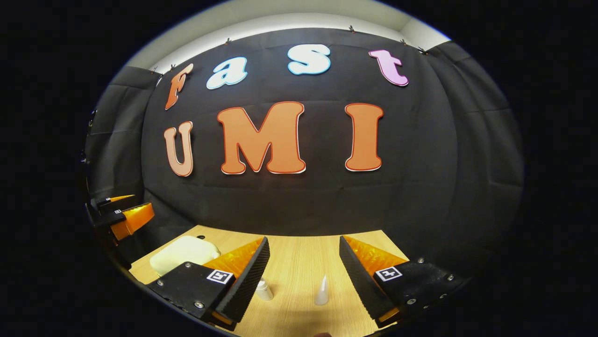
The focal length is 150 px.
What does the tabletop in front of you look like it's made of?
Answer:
It looks like light-coloured wood.
Estimate the distance between the camera and the spot at pixel 347,67. Use millimetres.
Answer:
450
Does the spot at pixel 214,90 or the spot at pixel 401,244 sit farther from the camera?
Answer:
spot at pixel 401,244
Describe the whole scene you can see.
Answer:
Through a round fisheye view, a light wooden table stands in front of black fabric with large colourful letters spelling "Fast UMI". Two dark gripper fingers with orange parts reach in from the bottom, and a couple of small whitish items sit on the table between them. A pale, rounded object and another black and orange device are off to the left.
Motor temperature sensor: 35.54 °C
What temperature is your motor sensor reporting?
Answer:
35.54 °C
how far away is the spot at pixel 204,206 from the wooden table at 294,255
Use millimetres.
Answer:
532
Distance from camera: which is greater, the spot at pixel 378,183 or the spot at pixel 357,101?
Answer:
spot at pixel 378,183
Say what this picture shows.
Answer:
A fisheye view shows a gripper over a wooden table holding a few small items, with "Fast UMI" in big letters on a black backdrop.
